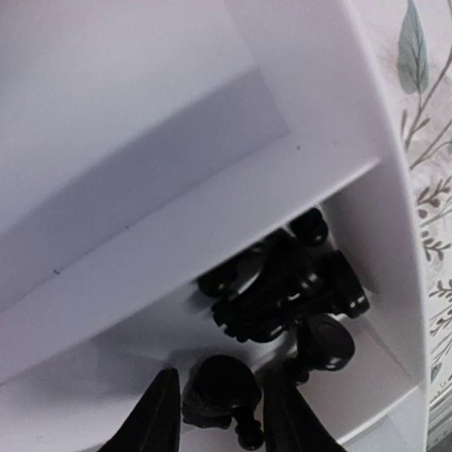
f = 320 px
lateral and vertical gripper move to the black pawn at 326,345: 2.9 cm right and 1.9 cm up
